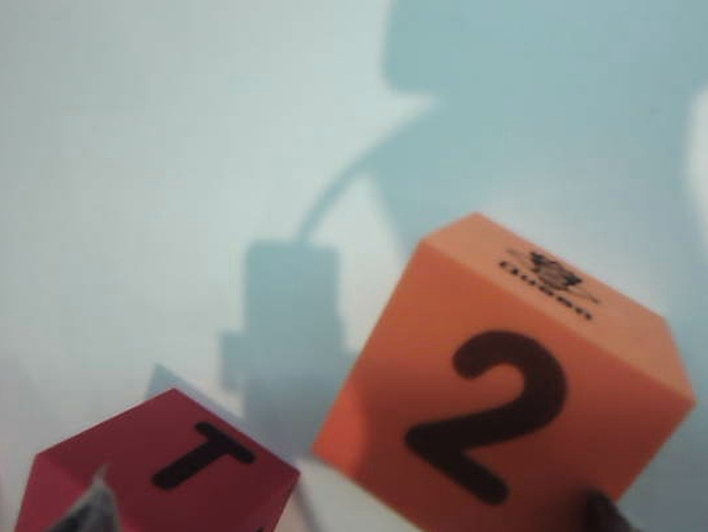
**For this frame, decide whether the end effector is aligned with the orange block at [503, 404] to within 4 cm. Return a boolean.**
true

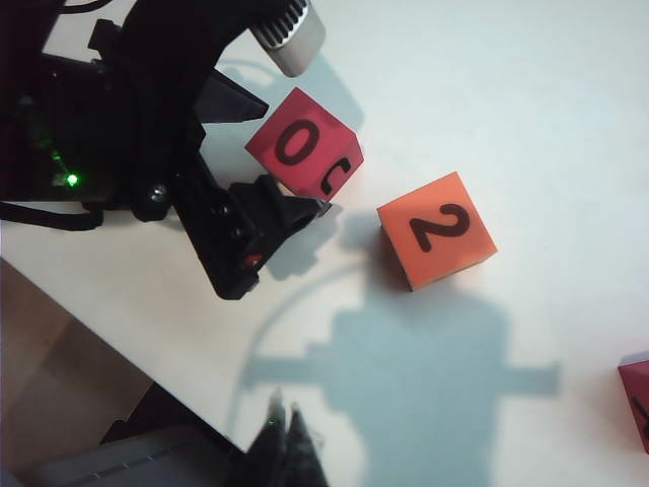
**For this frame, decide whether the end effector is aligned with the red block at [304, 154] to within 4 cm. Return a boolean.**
true

